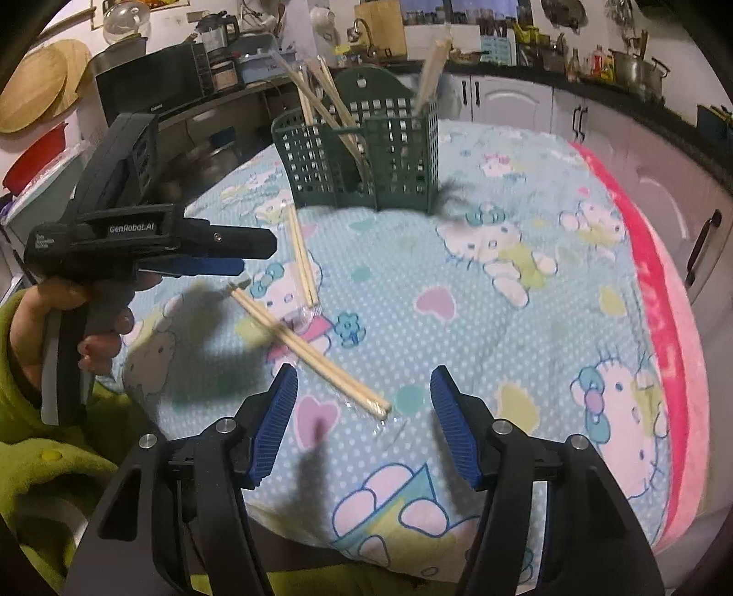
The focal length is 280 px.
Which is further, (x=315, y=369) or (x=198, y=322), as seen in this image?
(x=198, y=322)

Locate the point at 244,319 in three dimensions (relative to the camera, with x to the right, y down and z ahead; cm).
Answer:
(-9.7, 1.5, 21.4)

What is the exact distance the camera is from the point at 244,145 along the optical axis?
1311 mm

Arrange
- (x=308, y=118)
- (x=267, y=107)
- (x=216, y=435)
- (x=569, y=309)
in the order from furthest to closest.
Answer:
(x=267, y=107) > (x=308, y=118) > (x=569, y=309) > (x=216, y=435)

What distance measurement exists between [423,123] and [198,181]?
3.451ft

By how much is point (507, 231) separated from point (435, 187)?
10.7cm

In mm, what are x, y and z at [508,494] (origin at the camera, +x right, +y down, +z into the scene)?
(34, 45, 48)

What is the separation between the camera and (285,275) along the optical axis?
0.799 feet

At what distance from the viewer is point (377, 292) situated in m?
0.211

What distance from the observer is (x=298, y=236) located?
11.04 inches

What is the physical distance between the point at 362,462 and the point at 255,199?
38.6cm

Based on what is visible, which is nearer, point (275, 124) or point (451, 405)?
point (451, 405)

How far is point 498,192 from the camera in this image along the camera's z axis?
0.295m

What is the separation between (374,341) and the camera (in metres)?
0.181

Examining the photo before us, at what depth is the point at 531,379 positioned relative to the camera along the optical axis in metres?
0.142

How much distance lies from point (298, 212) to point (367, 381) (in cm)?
23.9

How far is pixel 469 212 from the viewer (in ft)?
0.888
